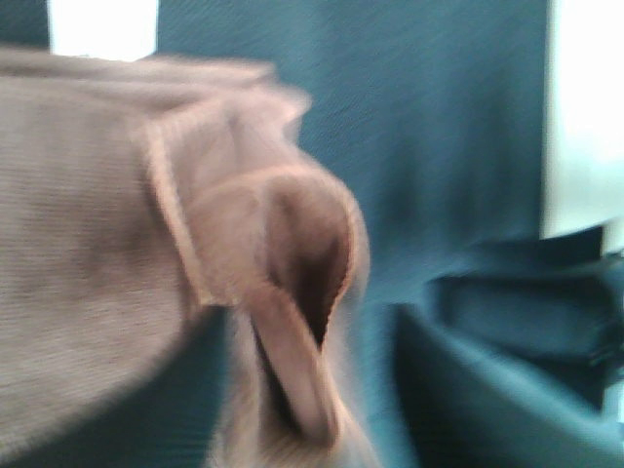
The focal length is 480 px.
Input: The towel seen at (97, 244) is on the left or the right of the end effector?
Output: For the towel seen at (97, 244), it's left.
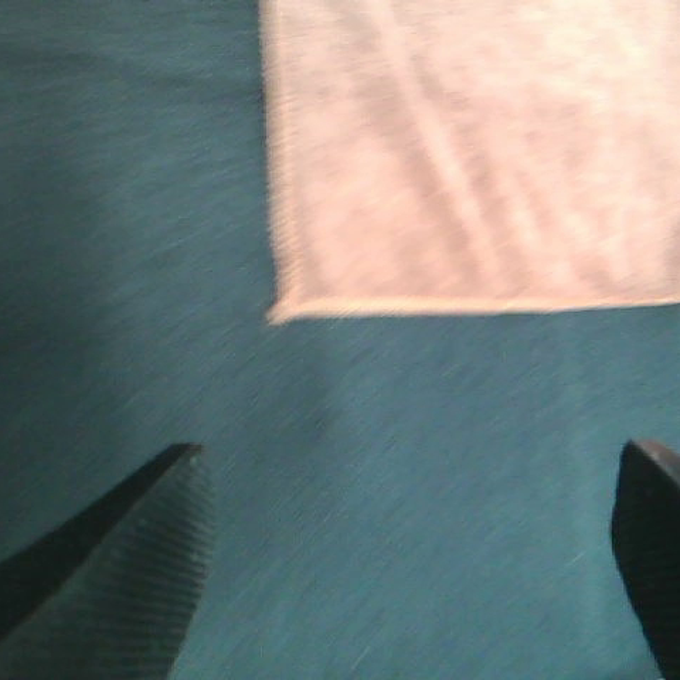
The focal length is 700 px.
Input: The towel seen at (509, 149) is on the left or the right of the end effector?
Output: For the towel seen at (509, 149), it's right.
